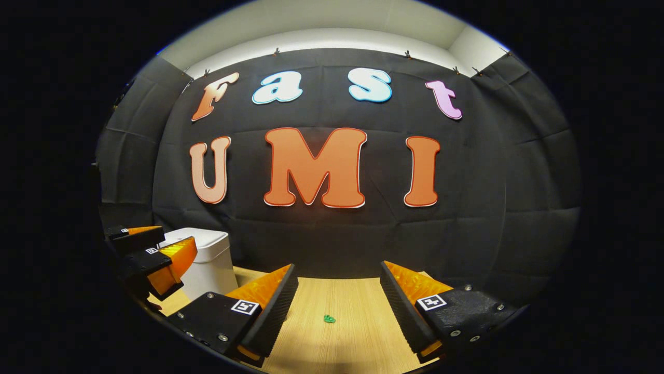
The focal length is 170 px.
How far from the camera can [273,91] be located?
59.0 cm

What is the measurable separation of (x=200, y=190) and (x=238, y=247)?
341mm

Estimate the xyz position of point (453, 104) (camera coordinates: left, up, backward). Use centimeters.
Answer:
(-62.3, 51.2, -57.8)

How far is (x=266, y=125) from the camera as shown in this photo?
0.576m

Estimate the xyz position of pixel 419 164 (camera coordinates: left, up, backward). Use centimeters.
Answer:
(-33.5, 11.5, -57.1)

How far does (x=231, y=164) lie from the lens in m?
0.579

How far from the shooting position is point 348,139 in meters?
0.568

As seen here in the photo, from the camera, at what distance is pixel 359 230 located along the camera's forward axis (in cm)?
59.5

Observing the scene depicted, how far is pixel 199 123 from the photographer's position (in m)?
0.560

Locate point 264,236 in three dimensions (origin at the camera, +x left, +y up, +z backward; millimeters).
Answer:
(272, -201, -600)

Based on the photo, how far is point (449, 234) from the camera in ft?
1.945

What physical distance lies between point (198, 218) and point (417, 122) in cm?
110.2

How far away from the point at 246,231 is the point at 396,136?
0.734 m

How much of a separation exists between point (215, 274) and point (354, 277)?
0.549 meters

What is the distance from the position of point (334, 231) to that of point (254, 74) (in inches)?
37.52

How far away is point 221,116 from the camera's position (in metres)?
0.576

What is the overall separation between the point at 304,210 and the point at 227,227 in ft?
1.191

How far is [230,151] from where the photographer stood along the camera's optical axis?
0.577 metres
